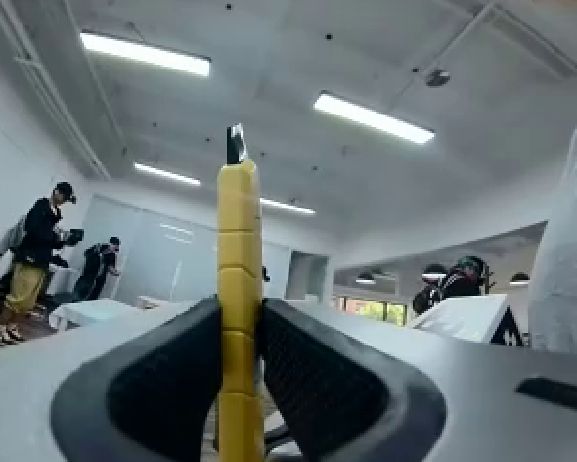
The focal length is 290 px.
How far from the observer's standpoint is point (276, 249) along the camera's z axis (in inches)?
234.65

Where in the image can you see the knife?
[237, 302]

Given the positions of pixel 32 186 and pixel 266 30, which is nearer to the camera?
pixel 266 30

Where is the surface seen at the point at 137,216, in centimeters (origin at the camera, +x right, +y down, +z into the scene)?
(-289.0, -19.1, 529.4)

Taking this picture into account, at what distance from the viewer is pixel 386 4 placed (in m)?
2.010

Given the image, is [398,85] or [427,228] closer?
[398,85]

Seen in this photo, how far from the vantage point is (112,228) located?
201.66 inches

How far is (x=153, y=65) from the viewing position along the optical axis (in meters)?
3.114

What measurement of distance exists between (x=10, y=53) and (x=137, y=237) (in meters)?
3.850

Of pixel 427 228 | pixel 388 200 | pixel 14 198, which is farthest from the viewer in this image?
pixel 388 200

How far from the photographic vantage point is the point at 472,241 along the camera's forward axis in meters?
3.456

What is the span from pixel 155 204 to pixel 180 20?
379.5 cm

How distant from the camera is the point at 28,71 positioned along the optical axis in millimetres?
2043

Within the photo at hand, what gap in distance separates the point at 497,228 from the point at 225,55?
3.666 metres

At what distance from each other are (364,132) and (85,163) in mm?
5108

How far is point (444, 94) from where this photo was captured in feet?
9.722

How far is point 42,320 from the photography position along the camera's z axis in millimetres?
3414

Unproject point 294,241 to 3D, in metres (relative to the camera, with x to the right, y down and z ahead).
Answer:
(0.122, 0.223, 6.108)
